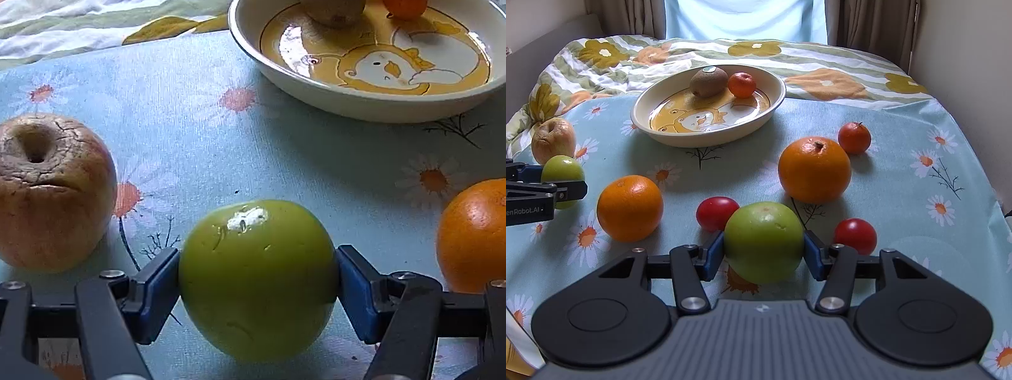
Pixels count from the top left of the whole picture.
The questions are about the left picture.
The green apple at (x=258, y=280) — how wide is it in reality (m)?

The green apple at (x=258, y=280): about 0.047 metres.

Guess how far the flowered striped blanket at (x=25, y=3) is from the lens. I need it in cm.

Looks like 85.6 centimetres.

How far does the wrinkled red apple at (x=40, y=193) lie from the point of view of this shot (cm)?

It's about 15.8 centimetres away.

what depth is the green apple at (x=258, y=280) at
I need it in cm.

I'd estimate 11.9 centimetres.

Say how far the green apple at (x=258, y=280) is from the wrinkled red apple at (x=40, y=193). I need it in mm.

Close to 94 millimetres.

